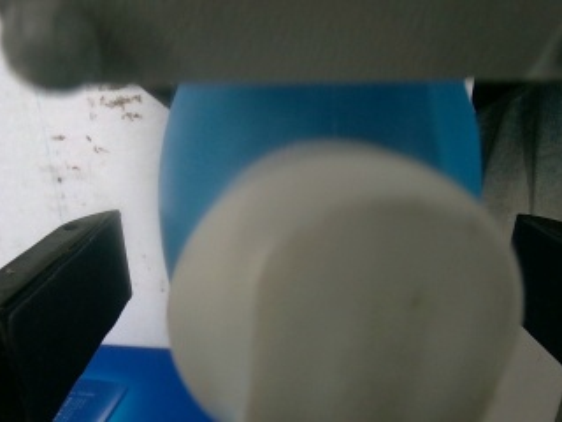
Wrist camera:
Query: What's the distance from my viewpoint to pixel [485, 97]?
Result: approx. 449 mm
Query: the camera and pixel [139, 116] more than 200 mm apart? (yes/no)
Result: yes
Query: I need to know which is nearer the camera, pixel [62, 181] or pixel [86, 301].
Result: pixel [86, 301]
